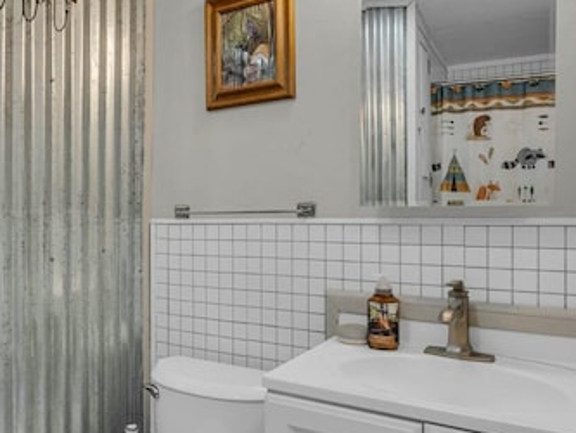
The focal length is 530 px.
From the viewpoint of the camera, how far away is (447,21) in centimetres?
157

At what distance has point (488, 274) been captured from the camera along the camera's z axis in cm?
152

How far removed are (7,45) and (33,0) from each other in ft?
0.59

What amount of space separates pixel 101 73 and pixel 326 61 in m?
0.77

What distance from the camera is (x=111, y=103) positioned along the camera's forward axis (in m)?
1.83

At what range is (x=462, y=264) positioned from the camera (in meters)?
1.55

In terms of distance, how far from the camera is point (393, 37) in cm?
163

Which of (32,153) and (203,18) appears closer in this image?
(32,153)

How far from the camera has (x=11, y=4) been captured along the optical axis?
1469 millimetres

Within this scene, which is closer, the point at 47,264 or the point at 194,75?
the point at 47,264

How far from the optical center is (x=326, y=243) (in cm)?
171

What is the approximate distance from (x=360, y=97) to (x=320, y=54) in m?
0.20

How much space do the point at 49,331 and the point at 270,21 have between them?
1245 millimetres

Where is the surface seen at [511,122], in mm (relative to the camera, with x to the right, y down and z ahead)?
(575, -247, 1493)

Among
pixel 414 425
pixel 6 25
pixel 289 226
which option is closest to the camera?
pixel 414 425

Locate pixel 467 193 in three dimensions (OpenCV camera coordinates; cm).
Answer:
(48, -6, 154)

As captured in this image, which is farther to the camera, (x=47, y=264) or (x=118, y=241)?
(x=118, y=241)

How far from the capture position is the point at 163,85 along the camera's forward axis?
201 centimetres

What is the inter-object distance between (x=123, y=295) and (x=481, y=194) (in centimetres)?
122

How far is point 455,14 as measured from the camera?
1562 millimetres

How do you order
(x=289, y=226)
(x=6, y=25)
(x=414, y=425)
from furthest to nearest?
(x=289, y=226)
(x=6, y=25)
(x=414, y=425)

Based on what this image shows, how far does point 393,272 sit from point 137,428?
1.05 metres

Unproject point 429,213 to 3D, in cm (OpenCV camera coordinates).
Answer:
(40, -1, 160)
